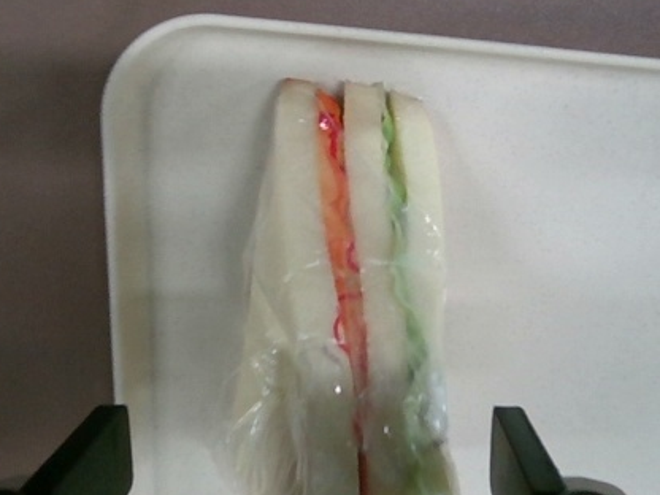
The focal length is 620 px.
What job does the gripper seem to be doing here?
Picking up or placing wrapped food
Give the 3D distance separating the cream tray at column 644, row 275 and the surface at column 495, row 221. Give it in cm.
around 6.3 cm
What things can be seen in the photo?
Wrapped sandwich, cream tray, dark gripper fingers, brownish surface
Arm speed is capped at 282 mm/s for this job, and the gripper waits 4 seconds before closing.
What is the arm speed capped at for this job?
The arm speed is capped at 282 mm/s.
distance from camera to the surface at column 519, row 232 in cm?
around 21.8 cm
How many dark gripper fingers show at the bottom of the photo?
Two
